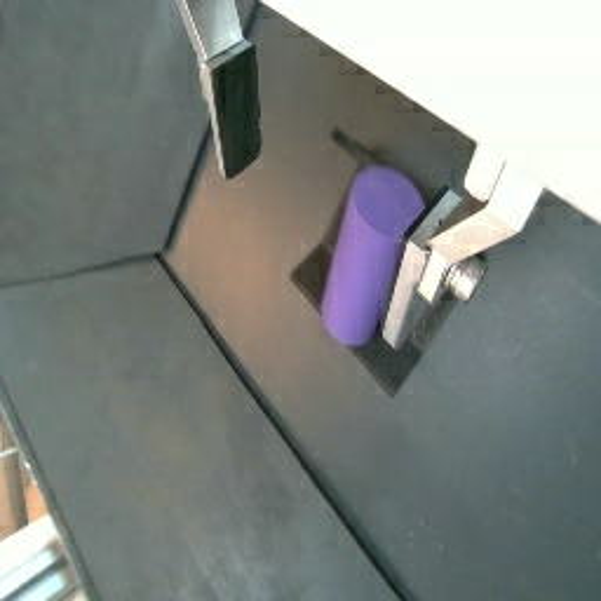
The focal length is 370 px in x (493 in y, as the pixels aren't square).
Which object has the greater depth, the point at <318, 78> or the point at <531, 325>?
the point at <318, 78>
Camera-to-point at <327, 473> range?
37.1 centimetres
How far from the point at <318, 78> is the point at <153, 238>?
24.3 centimetres
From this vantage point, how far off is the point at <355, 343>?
29.9 centimetres
